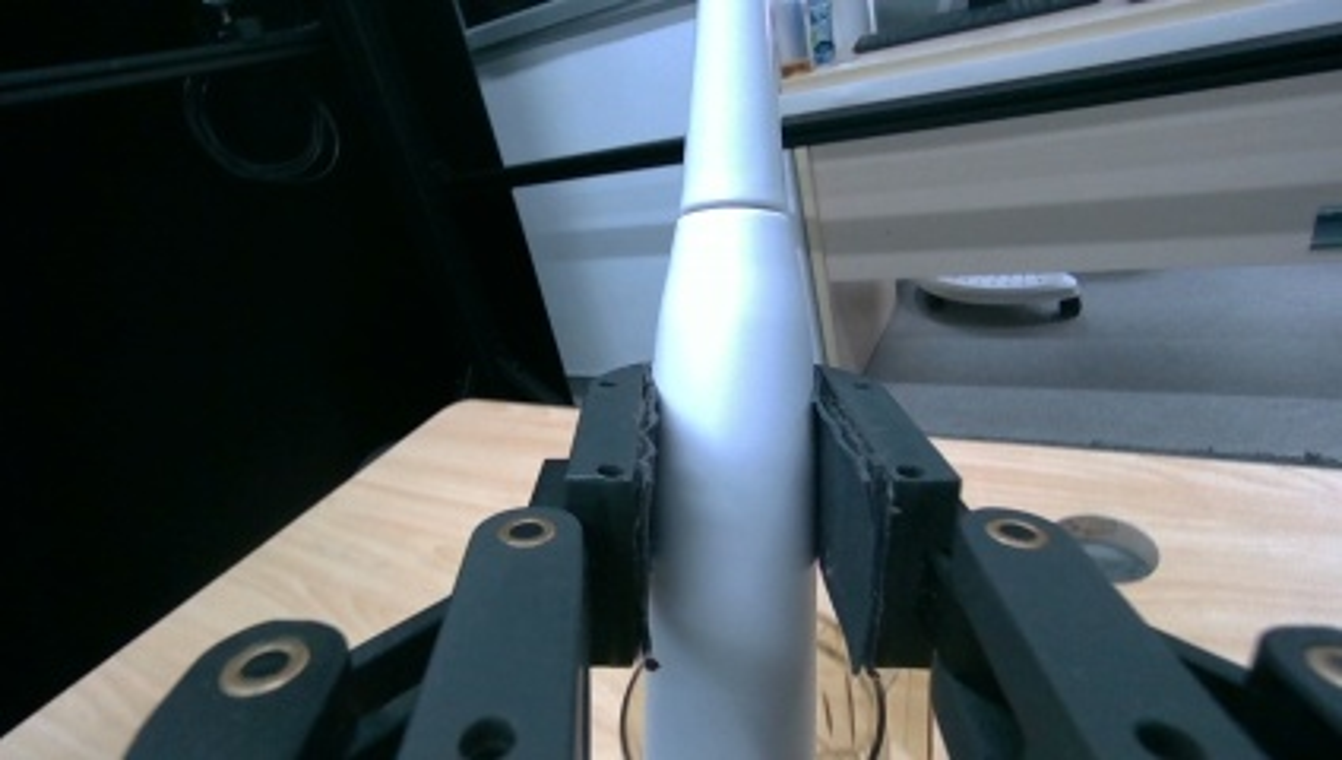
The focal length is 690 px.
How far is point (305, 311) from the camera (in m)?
1.365
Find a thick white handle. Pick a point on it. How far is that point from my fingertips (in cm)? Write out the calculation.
Where the fingertips would meet: at (724, 419), depth ≈ 11.2 cm
Thick white handle: at (729, 476), depth ≈ 9.2 cm
Ahead = object depth − fingertip depth = 9.2 − 11.2 = -2.0 cm
Right of the fingertips ≈ -0.1 cm
Down from the fingertips ≈ 0.6 cm
Straight-line distance = √(ahead² + right² + down²) = √((-2.0)² + (-0.1)² + 0.6²) = 2.1 cm
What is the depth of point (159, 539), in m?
1.170
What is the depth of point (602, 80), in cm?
146.2
